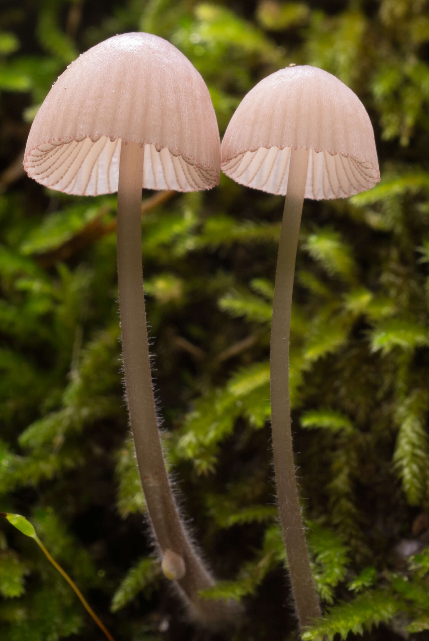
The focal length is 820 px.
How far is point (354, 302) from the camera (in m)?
0.077
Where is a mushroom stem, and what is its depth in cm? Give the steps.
Position in the image: (144, 390)
Edge pixels: (121, 144), (202, 621)
Apparent size = √((202 − 121)² + (621 − 144)²) = 484 px
Physical size ≈ 3.5 cm
Depth = focal length × physical size / apparent size = 820 × 3.5 / 484 = 5.9 cm
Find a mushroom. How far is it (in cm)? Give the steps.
Position in the image: (127, 154)
Edge pixels: (113, 37), (203, 620)
Apparent size = √((203 − 113)² + (620 − 37)²) = 590 px
Physical size ≈ 4.1 cm
Depth = focal length × physical size / apparent size = 820 × 4.1 / 590 = 5.7 cm
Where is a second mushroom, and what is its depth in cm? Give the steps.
Position in the image: (298, 165)
Edge pixels: (302, 68), (302, 626)
Apparent size = 626 − 68 = 558 px
Physical size ≈ 3.9 cm
Depth = focal length × physical size / apparent size = 820 × 3.9 / 558 = 5.7 cm
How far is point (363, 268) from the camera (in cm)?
8.3
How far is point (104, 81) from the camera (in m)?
0.051
